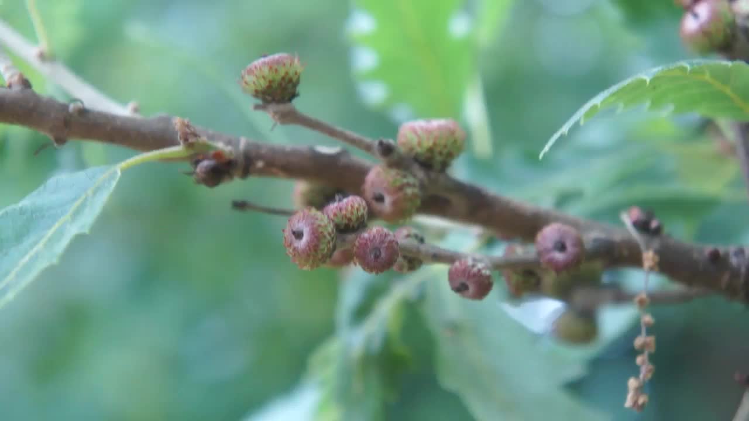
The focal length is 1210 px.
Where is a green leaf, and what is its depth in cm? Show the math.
Position in the image: (499, 361)
Edge pixels: (424, 307), (599, 420)
Size in the image = √((599 − 424)² + (420 − 307)²) = 208 px
Actual size ≈ 3.8 cm
Distance from the camera = focal length × actual size / size in the image = 1210 × 3.8 / 208 = 22.1 cm
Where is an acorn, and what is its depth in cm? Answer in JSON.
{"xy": [431, 141], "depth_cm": 17.7}
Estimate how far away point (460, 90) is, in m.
0.26
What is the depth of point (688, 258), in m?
0.19
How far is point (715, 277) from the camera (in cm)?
19.1
